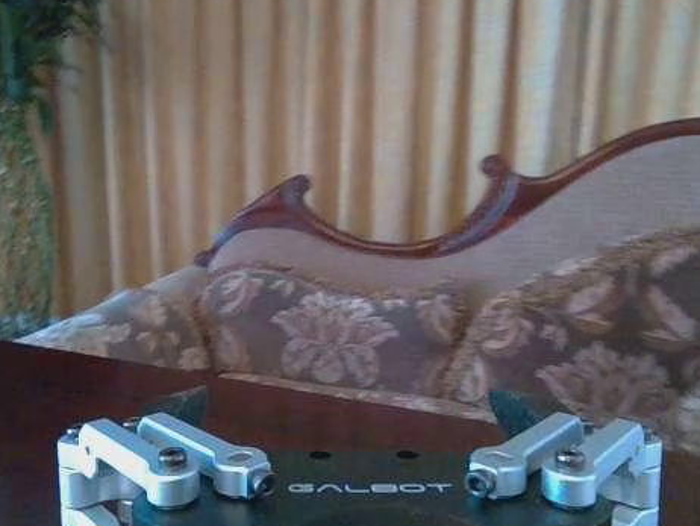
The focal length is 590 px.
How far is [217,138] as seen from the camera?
2380 mm

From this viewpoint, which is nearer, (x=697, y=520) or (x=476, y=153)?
(x=697, y=520)

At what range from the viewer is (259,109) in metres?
2.30

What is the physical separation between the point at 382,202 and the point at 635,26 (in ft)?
3.29

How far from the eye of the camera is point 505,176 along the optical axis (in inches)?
63.47

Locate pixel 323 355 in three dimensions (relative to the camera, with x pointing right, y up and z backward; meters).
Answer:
(-0.068, -0.232, -1.496)

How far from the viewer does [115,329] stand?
1.35 metres

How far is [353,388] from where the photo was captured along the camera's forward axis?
147.3 centimetres

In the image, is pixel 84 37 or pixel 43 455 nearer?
pixel 43 455

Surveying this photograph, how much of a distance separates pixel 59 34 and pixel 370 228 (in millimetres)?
1277

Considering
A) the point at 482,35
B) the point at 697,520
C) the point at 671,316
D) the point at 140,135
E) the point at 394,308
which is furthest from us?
the point at 140,135

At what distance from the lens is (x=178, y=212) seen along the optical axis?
98.24 inches

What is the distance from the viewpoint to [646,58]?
6.428ft

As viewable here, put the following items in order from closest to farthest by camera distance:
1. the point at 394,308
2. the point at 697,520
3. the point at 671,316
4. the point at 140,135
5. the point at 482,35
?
1. the point at 697,520
2. the point at 671,316
3. the point at 394,308
4. the point at 482,35
5. the point at 140,135

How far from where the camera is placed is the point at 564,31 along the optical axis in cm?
192.9

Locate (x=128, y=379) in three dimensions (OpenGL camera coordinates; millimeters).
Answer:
(-220, -116, -578)

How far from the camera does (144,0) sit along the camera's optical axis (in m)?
2.30

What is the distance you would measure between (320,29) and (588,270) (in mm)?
1351

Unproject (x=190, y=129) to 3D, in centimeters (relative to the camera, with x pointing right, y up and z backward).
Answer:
(-65.4, 54.7, -239.7)

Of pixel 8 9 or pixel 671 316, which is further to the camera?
pixel 8 9

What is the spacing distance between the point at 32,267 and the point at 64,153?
2.236 feet

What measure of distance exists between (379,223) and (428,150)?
32.5 cm

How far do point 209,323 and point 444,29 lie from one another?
4.216ft
